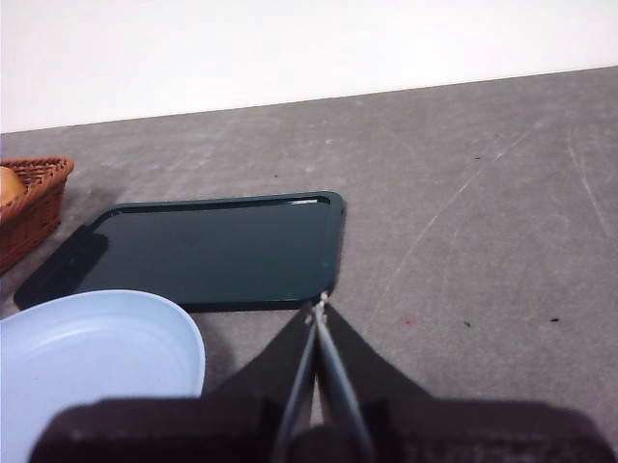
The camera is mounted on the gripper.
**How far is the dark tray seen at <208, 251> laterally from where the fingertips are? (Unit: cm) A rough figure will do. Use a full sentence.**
I need to move sideways to line up with the dark tray seen at <208, 251>, and the move is 10 cm left.

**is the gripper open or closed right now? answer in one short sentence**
the gripper is closed.

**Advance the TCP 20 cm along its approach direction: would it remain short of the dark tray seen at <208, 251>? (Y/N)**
Y

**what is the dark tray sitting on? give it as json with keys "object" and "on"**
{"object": "dark tray", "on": "table"}

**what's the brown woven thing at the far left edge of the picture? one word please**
basket

